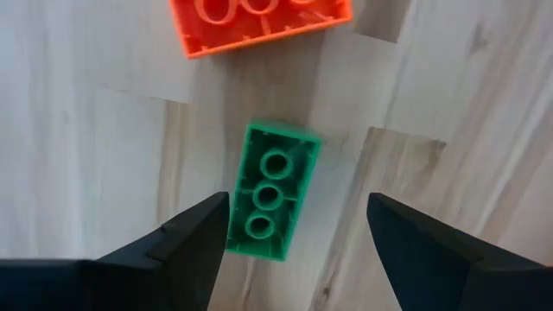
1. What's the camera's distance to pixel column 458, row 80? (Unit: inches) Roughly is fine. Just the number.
5
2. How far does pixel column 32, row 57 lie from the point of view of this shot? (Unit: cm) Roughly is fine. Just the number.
12
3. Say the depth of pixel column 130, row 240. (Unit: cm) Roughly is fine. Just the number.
16
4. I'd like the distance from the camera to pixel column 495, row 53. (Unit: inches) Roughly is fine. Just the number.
5
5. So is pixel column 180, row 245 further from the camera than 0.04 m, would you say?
Yes
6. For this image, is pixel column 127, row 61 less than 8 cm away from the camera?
No
